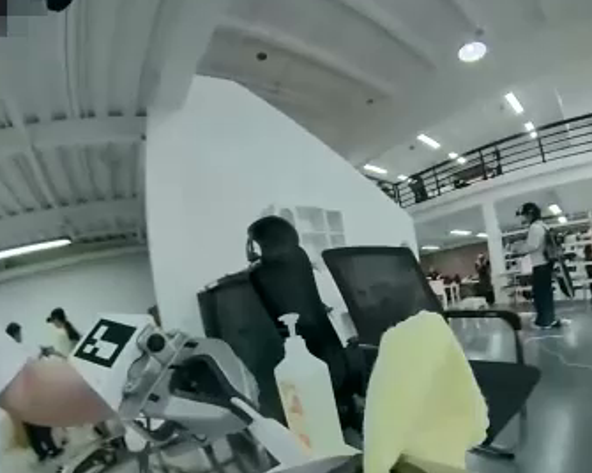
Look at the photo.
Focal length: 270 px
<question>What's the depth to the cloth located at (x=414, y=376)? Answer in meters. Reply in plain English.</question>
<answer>Somewhere near 0.08 metres.</answer>
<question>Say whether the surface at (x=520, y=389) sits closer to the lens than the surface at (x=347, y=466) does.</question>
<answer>no</answer>
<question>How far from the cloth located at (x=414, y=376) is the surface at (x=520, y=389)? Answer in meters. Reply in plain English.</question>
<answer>Roughly 0.82 metres.</answer>
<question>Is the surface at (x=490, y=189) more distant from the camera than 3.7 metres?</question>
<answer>yes</answer>
